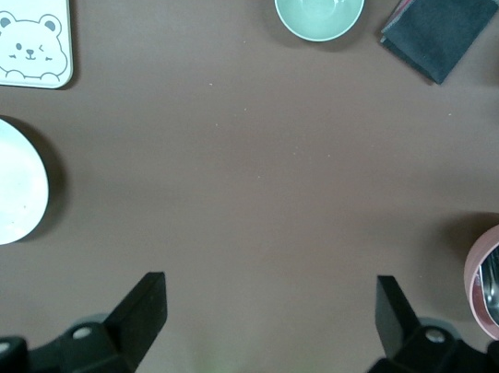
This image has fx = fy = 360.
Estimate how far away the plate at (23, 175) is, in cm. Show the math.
Real size ≈ 17.0 cm
Opposite edges: (24, 136), (24, 236)
Size in the image = 236 − 136 = 100 px
Depth = focal length × real size ÷ size in the image = 360 × 17.0 ÷ 100 = 61.2 cm
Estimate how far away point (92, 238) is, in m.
0.62
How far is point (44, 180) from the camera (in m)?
0.57
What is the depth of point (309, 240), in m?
0.60
